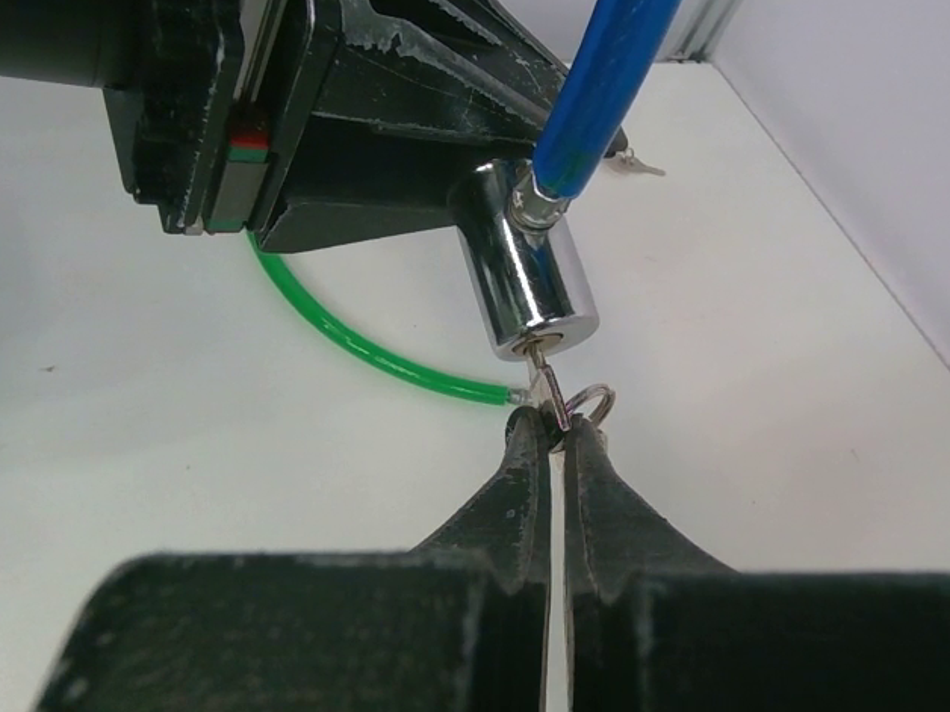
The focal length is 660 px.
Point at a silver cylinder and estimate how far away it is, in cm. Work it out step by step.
Location: (522, 260)
Endpoints: (492, 161), (551, 352)
Apparent size = √((551 − 492)² + (352 − 161)²) = 200 px
Actual size ≈ 4.2 cm
Distance = focal length × actual size / apparent size = 660 × 4.2 / 200 = 13.9 cm
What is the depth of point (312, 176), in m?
0.133
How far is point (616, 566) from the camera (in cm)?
7.1
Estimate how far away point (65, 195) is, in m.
0.380
